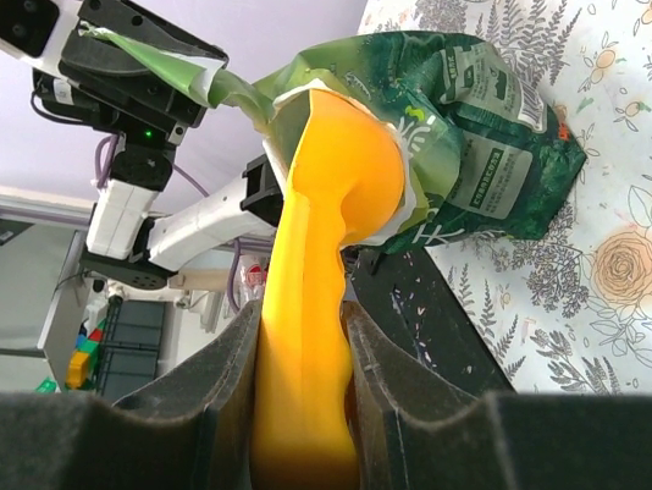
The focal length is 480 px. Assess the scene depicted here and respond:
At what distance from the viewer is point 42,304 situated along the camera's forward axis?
3.231m

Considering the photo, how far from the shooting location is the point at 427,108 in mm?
262

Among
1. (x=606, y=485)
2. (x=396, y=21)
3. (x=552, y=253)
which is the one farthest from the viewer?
(x=396, y=21)

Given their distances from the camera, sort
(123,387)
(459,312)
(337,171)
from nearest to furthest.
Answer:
(337,171) < (459,312) < (123,387)

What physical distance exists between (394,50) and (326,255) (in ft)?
0.617

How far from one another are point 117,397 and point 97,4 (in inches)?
103.81

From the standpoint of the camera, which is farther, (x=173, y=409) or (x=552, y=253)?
(x=552, y=253)

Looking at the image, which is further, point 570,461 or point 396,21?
point 396,21

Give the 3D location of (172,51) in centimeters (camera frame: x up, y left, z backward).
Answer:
(11.7, 9.3, -28.6)

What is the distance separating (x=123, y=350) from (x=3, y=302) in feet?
3.645

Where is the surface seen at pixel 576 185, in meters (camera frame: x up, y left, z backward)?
(0.037, -0.154, -0.297)

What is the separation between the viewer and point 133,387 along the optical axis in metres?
2.615

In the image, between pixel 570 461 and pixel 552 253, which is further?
pixel 552 253

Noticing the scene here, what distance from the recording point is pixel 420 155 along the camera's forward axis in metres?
0.261

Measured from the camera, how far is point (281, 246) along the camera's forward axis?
147 millimetres

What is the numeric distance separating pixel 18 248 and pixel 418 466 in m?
4.064

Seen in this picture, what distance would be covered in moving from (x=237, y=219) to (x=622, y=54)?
1.358ft

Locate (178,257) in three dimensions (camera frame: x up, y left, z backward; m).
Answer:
(-0.017, 0.202, -0.651)

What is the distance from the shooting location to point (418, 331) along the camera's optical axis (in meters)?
0.448

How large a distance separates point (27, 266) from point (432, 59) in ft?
12.470

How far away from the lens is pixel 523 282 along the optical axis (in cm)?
32.7

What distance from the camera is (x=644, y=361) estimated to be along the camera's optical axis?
9.48 inches

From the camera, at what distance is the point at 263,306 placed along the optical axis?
130mm
